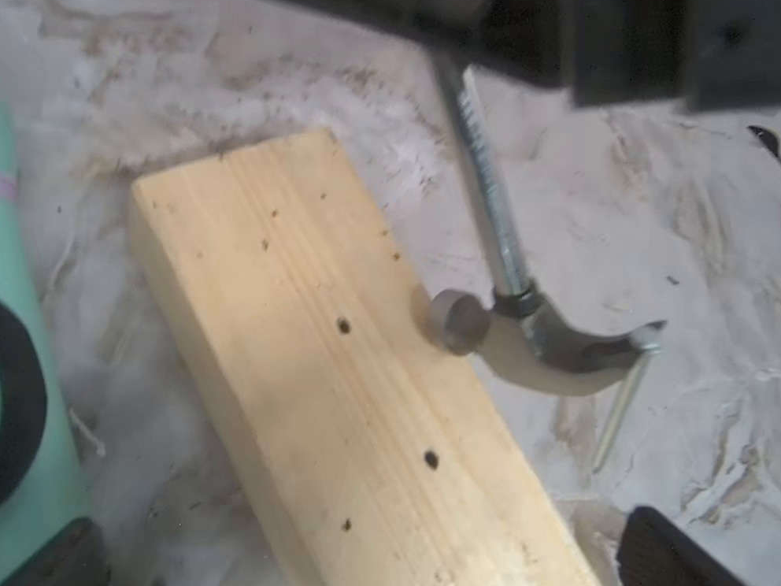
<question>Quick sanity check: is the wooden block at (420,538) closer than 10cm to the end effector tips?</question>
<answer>yes</answer>
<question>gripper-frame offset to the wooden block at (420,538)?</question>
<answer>right 1.7cm, down 5.4cm, forward 3.9cm</answer>
